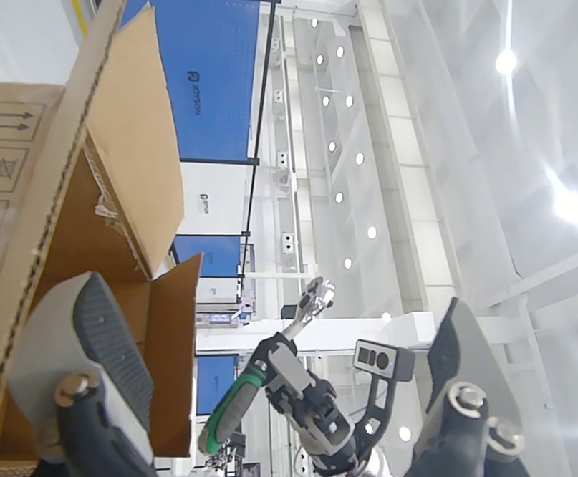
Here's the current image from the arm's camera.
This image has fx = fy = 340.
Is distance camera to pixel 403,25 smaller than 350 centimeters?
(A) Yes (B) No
(B)
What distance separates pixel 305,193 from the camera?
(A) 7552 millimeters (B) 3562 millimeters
(A)
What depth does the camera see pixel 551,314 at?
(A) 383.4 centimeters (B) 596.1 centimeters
(A)
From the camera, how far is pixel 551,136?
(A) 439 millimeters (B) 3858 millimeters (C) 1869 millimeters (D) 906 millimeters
(B)
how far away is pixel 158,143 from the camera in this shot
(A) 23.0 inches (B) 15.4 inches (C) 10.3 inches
(B)
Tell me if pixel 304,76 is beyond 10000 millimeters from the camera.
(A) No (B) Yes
(A)
